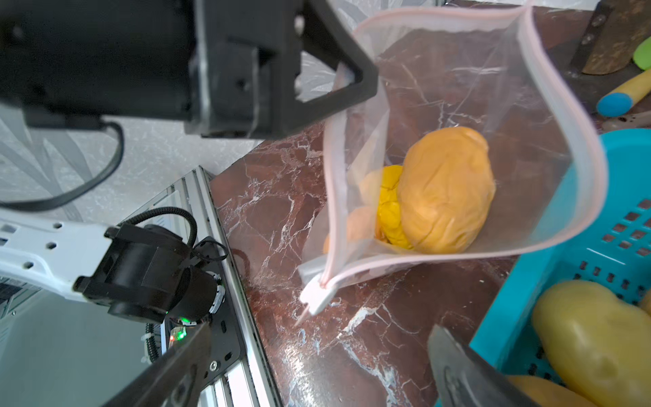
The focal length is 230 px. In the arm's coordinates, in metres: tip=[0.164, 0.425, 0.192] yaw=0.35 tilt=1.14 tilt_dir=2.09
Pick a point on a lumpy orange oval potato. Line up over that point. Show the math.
Lumpy orange oval potato: at (446, 185)
Spot straight below the gripper: (380, 367)
Gap right in the picture ≈ 0.076 m
Gap up in the picture ≈ 0.085 m
Picture right, in the arm's axes = (cos(yaw), sin(yaw)) = (cos(0.35), sin(0.35)) = (0.939, 0.343)
Picture up, in the arm's axes = (-sin(yaw), cos(yaw)) = (-0.343, 0.939)
Move = gap right * picture right + gap up * picture up = 0.076 * (0.939, 0.343) + 0.085 * (-0.343, 0.939) = (0.042, 0.106) m
New position = tip + move = (0.164, 0.425) + (0.042, 0.106) = (0.206, 0.531) m
Length of the move = sqrt(0.042^2 + 0.106^2) = 0.114 m
Lined up before moving (within 0.02 m)? 0.114 >= 0.02, so no
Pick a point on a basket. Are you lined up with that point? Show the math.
Basket: at (570, 259)
Spot straight below the gripper: (380, 367)
Gap right in the picture ≈ 0.192 m
Gap up in the picture ≈ 0.078 m
Picture right, in the arm's axes = (cos(yaw), sin(yaw)) = (cos(0.35), sin(0.35)) = (0.939, 0.343)
Picture up, in the arm's axes = (-sin(yaw), cos(yaw)) = (-0.343, 0.939)
Move = gap right * picture right + gap up * picture up = 0.192 * (0.939, 0.343) + 0.078 * (-0.343, 0.939) = (0.154, 0.139) m
New position = tip + move = (0.164, 0.425) + (0.154, 0.139) = (0.318, 0.564) m
Length of the move = sqrt(0.154^2 + 0.139^2) = 0.207 m
Lined up (within 0.02 m)? 0.207 >= 0.02, so no
